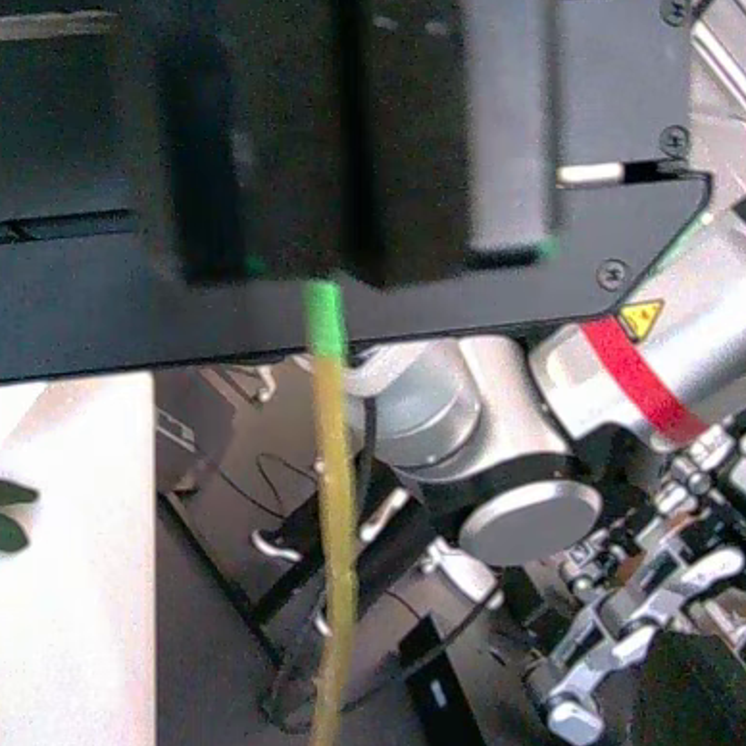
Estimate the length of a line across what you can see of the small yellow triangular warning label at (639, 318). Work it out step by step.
Real span ≈ 2.4 cm
Edge pixels: (626, 331), (659, 299)
Span in pixels = √((659 − 626)² + (331 − 299)²) = 46 px
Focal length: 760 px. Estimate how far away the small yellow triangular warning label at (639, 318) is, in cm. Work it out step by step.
Distance from the camera = focal length × real span / span in pixels = 760 × 2.4 / 46 = 39.7 cm
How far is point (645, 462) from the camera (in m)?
0.413
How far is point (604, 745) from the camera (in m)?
2.448
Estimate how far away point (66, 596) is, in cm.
55.1
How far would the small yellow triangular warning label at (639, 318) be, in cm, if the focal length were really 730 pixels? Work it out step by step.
Distance from the camera = focal length × real span / span in pixels = 730 × 2.4 / 46 = 38.1 cm
